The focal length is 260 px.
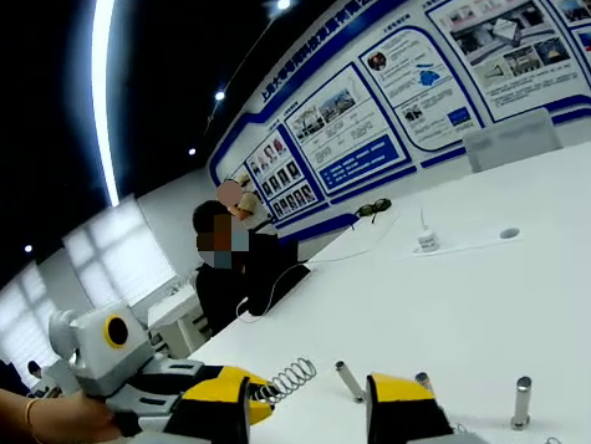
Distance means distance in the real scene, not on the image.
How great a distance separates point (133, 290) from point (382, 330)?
4.557m

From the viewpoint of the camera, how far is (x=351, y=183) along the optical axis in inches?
109.49

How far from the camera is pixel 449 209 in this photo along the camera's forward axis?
2.128 feet

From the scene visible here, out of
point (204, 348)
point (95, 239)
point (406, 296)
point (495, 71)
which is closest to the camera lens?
point (406, 296)

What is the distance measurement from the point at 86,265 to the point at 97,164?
1.767 m

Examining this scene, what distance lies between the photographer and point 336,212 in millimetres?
3149

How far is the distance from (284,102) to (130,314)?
10.042 feet

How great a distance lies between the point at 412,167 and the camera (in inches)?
86.17

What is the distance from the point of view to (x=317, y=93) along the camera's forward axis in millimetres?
2499

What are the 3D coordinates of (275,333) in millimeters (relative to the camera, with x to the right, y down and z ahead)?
(-44, 234, 514)

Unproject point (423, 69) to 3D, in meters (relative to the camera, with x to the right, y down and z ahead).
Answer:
(0.989, -1.270, 1.658)

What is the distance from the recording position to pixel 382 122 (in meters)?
2.181

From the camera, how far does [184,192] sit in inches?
183.11

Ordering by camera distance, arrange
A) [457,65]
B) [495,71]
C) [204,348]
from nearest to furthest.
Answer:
[204,348]
[495,71]
[457,65]

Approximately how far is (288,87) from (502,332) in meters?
3.032

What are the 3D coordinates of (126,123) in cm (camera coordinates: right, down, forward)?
(-216.4, -132.7, 268.2)

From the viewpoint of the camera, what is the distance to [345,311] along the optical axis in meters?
0.453

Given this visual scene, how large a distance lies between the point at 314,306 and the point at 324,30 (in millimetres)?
2570

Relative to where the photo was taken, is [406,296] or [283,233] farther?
[283,233]

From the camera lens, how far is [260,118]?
3.268m

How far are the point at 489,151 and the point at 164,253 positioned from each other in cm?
462.6

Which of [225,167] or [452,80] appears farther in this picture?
[225,167]

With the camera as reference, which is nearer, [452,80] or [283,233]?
[452,80]
